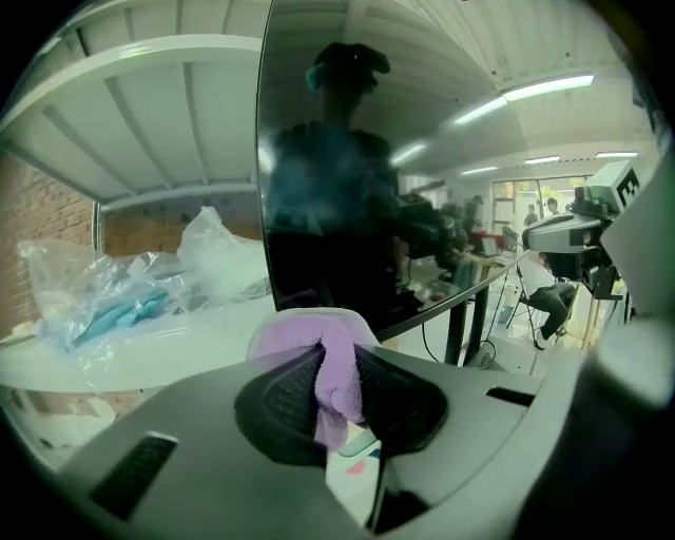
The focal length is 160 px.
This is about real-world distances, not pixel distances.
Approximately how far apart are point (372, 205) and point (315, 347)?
10.6 cm

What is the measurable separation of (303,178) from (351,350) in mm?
112

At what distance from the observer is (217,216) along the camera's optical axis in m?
0.22

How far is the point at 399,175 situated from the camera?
11.4 centimetres

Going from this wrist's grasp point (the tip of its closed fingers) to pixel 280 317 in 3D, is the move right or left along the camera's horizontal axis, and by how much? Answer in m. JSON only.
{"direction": "left", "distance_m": 0.046}

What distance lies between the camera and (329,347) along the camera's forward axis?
3.75 inches

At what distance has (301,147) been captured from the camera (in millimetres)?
86

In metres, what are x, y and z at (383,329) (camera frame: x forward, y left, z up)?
(0.135, -0.042, -0.056)

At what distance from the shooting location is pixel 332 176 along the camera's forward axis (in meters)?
0.10

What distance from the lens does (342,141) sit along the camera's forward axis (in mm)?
93

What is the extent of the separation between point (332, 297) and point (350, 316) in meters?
0.02

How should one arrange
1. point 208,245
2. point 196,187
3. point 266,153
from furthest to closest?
point 196,187
point 208,245
point 266,153

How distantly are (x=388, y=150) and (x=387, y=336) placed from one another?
0.16 meters

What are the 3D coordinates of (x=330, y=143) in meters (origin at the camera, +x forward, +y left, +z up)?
(0.091, 0.004, 0.082)

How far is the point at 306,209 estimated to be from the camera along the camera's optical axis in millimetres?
95

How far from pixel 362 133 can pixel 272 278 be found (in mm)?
121

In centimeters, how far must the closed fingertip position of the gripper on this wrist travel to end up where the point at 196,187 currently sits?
80.4

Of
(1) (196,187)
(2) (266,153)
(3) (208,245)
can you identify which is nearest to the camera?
(2) (266,153)

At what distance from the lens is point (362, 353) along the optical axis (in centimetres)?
8.9

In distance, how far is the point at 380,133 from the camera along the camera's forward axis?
101 millimetres

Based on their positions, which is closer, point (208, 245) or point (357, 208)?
point (357, 208)

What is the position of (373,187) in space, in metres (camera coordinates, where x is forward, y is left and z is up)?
(0.109, -0.028, 0.059)

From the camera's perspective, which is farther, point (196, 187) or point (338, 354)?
point (196, 187)

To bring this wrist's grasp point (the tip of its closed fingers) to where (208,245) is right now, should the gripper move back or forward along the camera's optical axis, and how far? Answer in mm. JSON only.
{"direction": "forward", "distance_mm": 117}

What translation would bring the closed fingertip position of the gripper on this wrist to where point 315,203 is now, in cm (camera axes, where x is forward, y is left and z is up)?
(-1.3, 2.1, 9.4)
